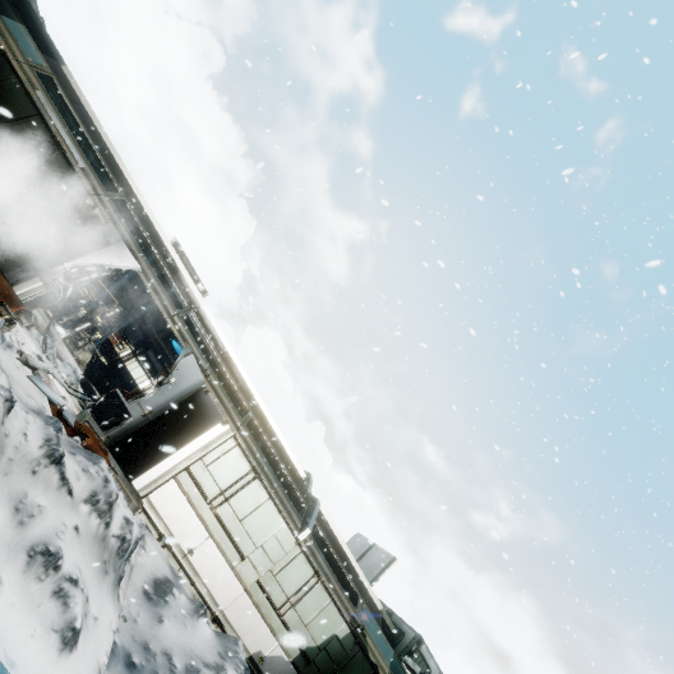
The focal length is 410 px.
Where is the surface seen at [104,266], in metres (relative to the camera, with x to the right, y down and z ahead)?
(-5.63, -1.70, 9.50)

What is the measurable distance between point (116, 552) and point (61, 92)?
37.9 feet

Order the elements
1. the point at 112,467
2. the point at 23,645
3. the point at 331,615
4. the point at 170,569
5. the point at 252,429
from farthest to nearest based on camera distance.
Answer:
the point at 252,429 > the point at 331,615 > the point at 170,569 > the point at 112,467 > the point at 23,645

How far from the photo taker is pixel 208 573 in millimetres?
10283

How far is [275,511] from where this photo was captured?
11.2 metres

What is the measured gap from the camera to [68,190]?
950 cm

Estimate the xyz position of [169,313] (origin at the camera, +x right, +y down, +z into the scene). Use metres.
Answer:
(-4.58, -0.63, 10.78)

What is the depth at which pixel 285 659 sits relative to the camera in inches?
434

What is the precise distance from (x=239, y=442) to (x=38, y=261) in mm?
6474

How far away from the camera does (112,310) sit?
51.7 feet

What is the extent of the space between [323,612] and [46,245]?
1205 centimetres

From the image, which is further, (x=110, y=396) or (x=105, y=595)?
(x=110, y=396)

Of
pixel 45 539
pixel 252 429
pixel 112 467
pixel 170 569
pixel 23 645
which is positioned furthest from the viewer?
pixel 252 429

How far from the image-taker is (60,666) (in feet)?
14.9

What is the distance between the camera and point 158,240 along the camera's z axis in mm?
12914

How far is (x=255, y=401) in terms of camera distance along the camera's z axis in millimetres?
14125

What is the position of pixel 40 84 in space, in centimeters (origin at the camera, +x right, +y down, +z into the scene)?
(-759, -641, 995)

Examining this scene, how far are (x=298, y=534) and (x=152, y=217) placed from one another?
36.2 feet

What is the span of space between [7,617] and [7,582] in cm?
35

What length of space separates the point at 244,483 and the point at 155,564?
9.25 ft

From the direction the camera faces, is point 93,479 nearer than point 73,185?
Yes

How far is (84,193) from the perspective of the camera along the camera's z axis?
9771mm

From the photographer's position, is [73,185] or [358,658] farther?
[358,658]
